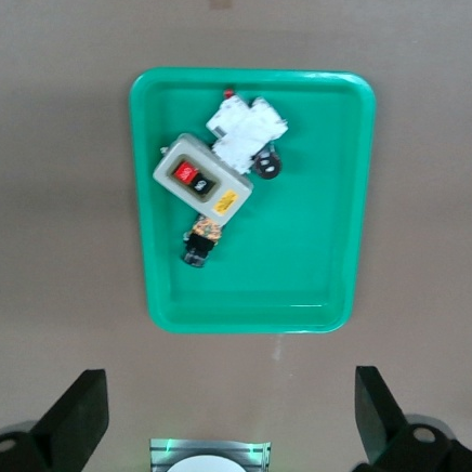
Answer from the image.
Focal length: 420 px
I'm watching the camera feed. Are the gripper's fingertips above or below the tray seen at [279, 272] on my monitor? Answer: below
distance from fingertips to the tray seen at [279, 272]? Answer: 393 millimeters
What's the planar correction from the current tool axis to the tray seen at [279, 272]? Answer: 36 millimeters right, then 45 millimeters down
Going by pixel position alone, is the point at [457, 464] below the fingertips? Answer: yes
